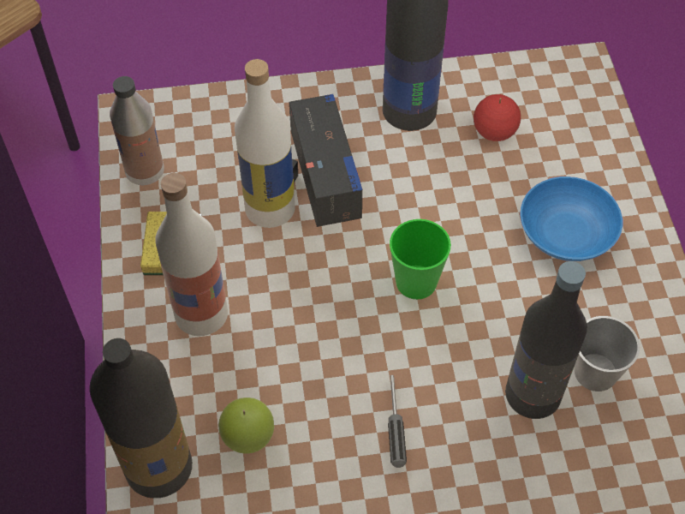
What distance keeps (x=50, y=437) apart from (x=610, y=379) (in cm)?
103.1

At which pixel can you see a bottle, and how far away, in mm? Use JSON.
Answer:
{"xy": [190, 262], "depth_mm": 1368}

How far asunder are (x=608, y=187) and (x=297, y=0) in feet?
5.180

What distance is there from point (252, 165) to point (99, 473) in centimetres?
101.3

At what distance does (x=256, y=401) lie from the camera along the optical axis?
140.2 cm

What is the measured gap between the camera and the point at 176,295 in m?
1.441

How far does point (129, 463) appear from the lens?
1.301 metres

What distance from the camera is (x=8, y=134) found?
9.039 feet

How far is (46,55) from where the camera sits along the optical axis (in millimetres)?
2447

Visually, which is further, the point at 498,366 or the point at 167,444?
the point at 498,366

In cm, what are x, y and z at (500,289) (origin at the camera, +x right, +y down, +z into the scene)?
(22.7, 4.6, 156.2)

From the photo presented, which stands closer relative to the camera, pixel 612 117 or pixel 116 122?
pixel 116 122

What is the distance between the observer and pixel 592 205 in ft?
5.337

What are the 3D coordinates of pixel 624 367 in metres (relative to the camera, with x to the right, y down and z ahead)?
(0.363, 0.143, 1.401)

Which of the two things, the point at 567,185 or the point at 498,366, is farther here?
the point at 567,185

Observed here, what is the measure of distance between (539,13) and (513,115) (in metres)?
1.428

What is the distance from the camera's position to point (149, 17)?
2986mm

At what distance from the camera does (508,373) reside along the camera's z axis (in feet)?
4.878
